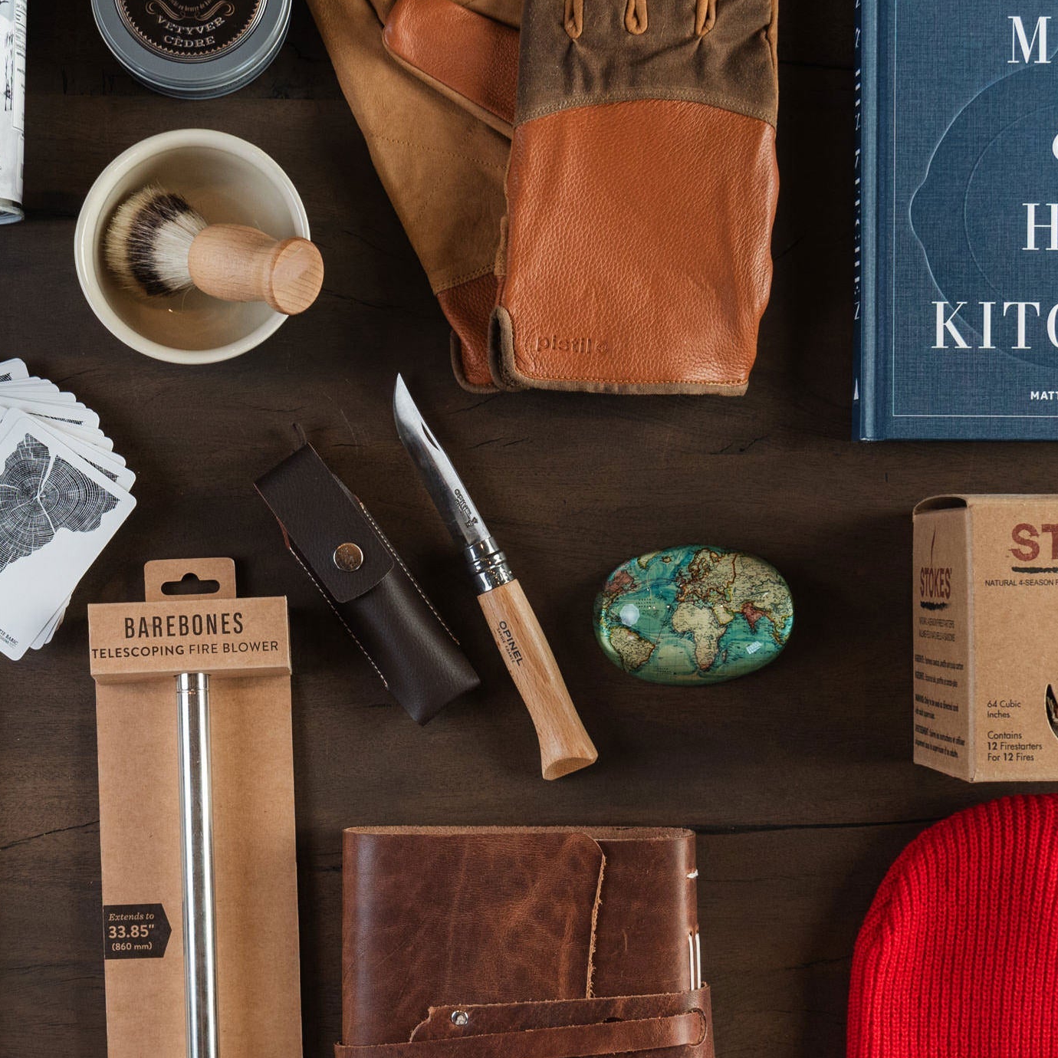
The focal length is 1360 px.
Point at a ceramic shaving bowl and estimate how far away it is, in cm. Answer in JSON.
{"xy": [220, 202], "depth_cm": 60.6}
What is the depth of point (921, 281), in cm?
60.8
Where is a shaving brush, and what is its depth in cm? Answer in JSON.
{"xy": [205, 256], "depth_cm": 57.1}
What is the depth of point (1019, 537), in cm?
56.0
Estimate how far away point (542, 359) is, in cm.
59.5
